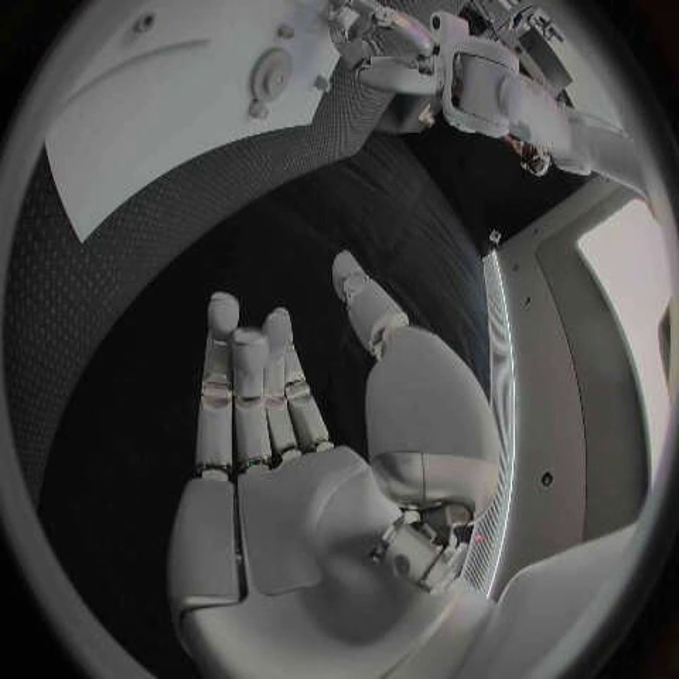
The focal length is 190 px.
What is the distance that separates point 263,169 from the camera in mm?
284

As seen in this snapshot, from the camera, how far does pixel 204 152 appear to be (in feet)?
0.50

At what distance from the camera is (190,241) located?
0.775ft

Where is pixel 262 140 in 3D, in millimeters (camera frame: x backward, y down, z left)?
(-226, -253, 115)

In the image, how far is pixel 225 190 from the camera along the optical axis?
239mm

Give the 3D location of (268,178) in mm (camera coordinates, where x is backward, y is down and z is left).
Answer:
(-319, -260, 134)

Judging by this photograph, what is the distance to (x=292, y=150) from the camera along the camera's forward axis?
311mm

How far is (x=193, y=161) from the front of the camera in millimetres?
150

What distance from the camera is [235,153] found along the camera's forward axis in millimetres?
201

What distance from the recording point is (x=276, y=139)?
249mm

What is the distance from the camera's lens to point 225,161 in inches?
7.77
